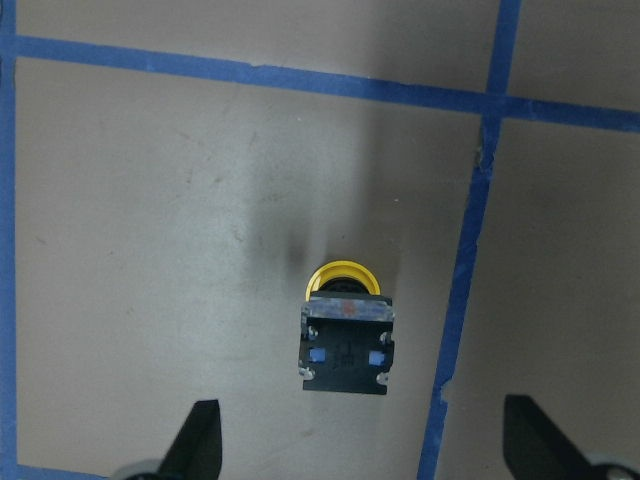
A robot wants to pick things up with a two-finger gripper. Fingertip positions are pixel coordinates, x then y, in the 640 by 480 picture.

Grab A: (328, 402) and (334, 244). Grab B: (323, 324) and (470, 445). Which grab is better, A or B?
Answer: A

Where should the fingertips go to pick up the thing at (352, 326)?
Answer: [[277, 322], [411, 331]]

